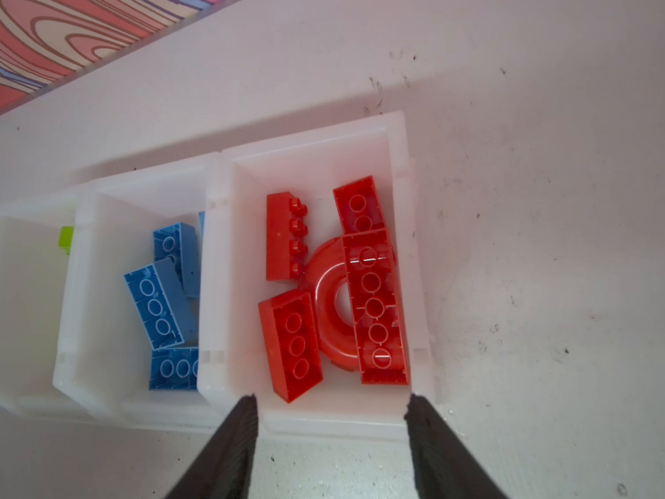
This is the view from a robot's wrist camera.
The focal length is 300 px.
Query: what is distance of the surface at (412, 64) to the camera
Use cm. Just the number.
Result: 25.7
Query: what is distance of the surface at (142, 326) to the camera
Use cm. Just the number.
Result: 23.7
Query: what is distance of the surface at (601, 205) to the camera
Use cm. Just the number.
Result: 20.0
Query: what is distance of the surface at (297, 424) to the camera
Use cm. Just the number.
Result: 18.8
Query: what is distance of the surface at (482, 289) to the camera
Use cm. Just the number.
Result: 21.1
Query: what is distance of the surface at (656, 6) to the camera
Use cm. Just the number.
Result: 21.2
